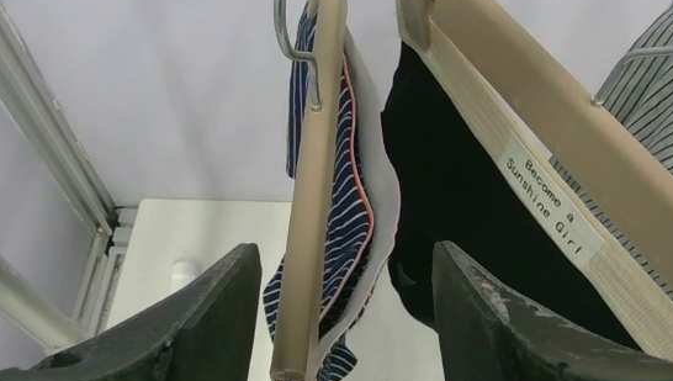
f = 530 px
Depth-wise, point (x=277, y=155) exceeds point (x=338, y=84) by 0.488 m.
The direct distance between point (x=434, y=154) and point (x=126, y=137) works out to 0.434 m.
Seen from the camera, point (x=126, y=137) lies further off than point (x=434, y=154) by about 0.303 m.
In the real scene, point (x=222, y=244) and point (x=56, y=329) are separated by 0.358 m, point to point.
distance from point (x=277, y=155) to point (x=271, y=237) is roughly 0.114 m
